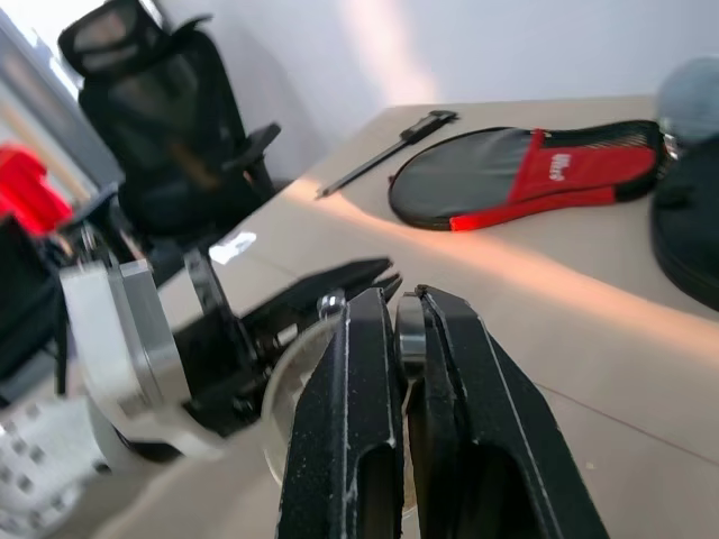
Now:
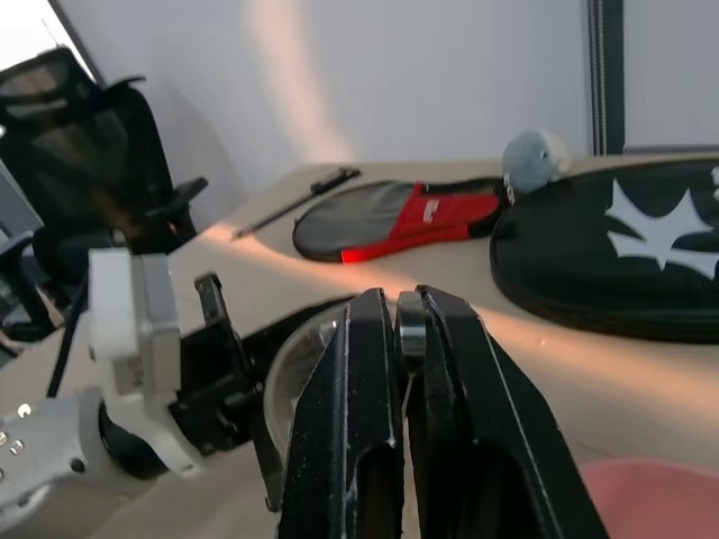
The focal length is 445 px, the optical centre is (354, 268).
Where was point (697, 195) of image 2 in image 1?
out of view
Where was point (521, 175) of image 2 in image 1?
[689, 119]
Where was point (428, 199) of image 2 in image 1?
[555, 152]
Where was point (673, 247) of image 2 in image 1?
out of view
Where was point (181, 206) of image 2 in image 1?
[255, 155]
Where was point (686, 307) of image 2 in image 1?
out of view
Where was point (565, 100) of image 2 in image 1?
out of view
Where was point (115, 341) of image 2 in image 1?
moved
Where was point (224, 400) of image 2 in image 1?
moved
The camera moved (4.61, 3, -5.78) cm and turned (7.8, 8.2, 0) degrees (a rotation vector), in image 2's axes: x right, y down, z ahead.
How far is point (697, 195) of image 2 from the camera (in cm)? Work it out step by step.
In image 1: out of view, so can't triangulate
Depth: about 36.9 cm
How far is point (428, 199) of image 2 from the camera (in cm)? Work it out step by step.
In image 1: (555, 152)
Lens distortion: small
With the camera's turn undone = (555, 152) rotated by (-7.8, -8.2, 0) degrees = (479, 219)
Parallax in x = 479 - 428 = 51 px
Pixels from centre = 479 - 354 = 125 px
Depth = (focal length * move right - pixels from centre * move ahead) / parallax = (445 * 4.61 - 125 * (-5.78)) / 51 = (2051.45 - (-722.5)) / 51 = 2773.95 / 51 = 54.4 cm
